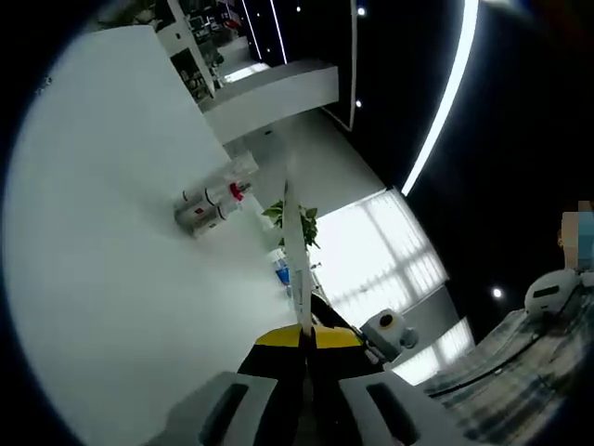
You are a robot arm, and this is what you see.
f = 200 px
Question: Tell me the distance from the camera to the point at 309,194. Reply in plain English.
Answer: The point at 309,194 sits 2.88 metres from the camera.

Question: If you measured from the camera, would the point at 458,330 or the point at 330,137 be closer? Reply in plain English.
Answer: Of the point at 458,330 and the point at 330,137, nearest the camera position is the point at 458,330.

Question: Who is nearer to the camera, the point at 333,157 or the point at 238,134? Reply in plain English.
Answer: When the point at 333,157 and the point at 238,134 are compared by distance to the camera, the closer is the point at 238,134.

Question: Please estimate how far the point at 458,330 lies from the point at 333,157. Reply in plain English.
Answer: Between the point at 458,330 and the point at 333,157, the distance is 3.46 metres.

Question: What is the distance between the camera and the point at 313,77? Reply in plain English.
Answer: The z-distance from the camera to the point at 313,77 is 2.12 metres.

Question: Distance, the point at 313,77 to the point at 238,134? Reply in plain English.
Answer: The Euclidean distance from the point at 313,77 to the point at 238,134 measures 1.39 metres.

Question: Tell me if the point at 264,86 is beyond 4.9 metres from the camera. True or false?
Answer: False.

